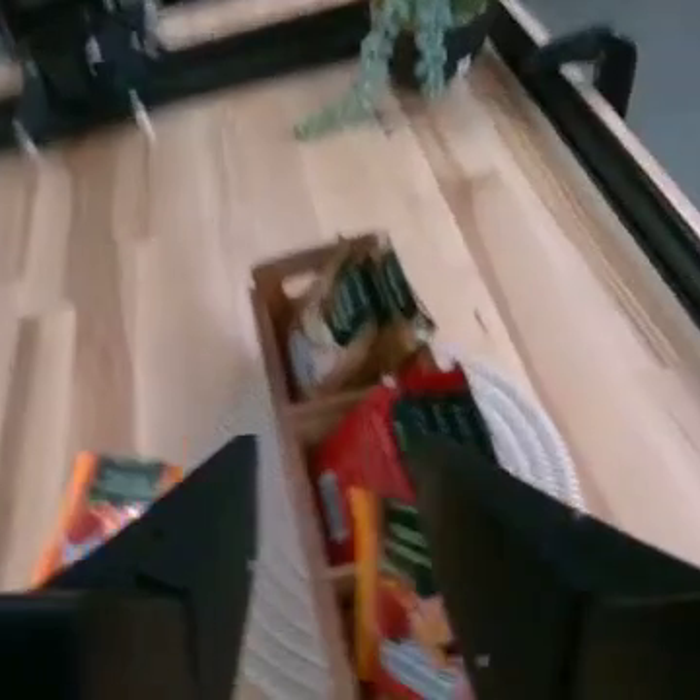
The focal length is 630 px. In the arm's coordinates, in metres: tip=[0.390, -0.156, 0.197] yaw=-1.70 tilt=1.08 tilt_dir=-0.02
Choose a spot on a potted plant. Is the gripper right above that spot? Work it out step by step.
Potted plant: pixel (428, 32)
Spot straight below the gripper: (404, 673)
Gap right in the picture ≈ 0.069 m
Gap up in the picture ≈ 0.409 m
Picture right, in the arm's axes = (cos(yaw), sin(yaw)) = (cos(-1.70), sin(-1.70)) = (-0.129, -0.992)
Picture up, in the arm's axes = (-sin(yaw), cos(yaw)) = (0.992, -0.129)
Move = gap right × picture right + gap up × picture up = 0.069 × (-0.129, -0.992) + 0.409 × (0.992, -0.129) = (0.397, -0.121) m
Target = tip + move = (0.390, -0.156) + (0.397, -0.121) = (0.787, -0.277) m
Length of the move = √(0.397² + (-0.121)²) = 0.415 m
Lined up (within 0.02 m)? 0.415 ≥ 0.02, so no
